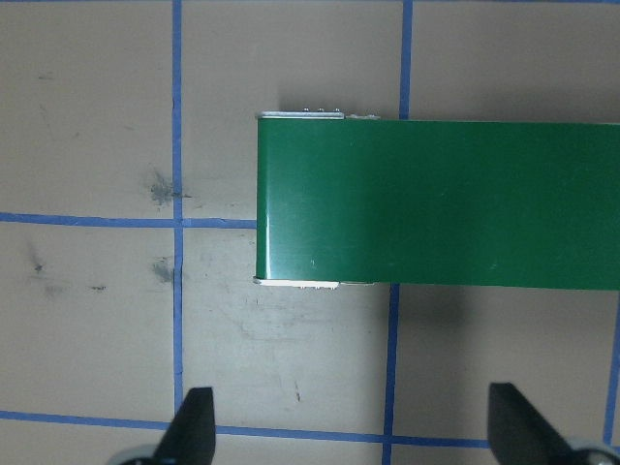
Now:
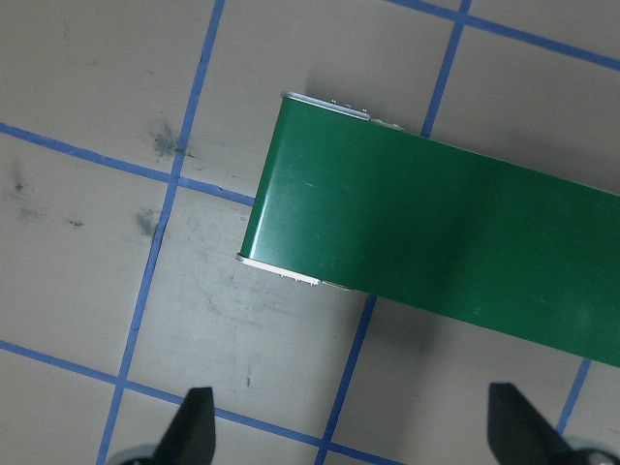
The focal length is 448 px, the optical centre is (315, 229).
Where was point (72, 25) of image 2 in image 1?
[48, 105]
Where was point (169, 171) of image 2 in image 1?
[171, 217]
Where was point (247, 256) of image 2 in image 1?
[263, 277]
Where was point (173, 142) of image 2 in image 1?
[168, 188]
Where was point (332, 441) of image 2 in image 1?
[394, 434]
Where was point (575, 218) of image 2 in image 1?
[570, 157]
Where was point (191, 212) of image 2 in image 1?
[202, 249]
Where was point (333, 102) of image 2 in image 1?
[306, 110]
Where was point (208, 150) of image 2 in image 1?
[203, 187]
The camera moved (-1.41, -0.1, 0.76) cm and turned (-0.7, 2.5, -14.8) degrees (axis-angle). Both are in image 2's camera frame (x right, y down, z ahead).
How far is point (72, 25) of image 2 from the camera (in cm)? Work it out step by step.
Same point in image 1: (48, 105)
Lens distortion: small
With the camera's turn undone = (48, 105) rotated by (0.7, -2.5, 14.8) degrees = (63, 27)
Disparity in x = 63 - 72 = -9 px, too small to triangulate
Depth by eye ≈ 47.0 cm
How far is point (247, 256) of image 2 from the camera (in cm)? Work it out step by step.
Same point in image 1: (263, 277)
Lens distortion: small
With the camera's turn undone = (263, 277) rotated by (0.7, -2.5, 14.8) degrees = (233, 254)
Disparity in x = 233 - 247 = -14 px
Pixels from centre = 233 - 315 = -82 px
Depth = (focal length × move right - pixels from centre × move ahead) / disparity = (448 × (-1.41) - (-82) × 0.76) / (-14) = (-631.68 - (-62.32)) / (-14) = -569.36 / (-14) = 40.7 cm
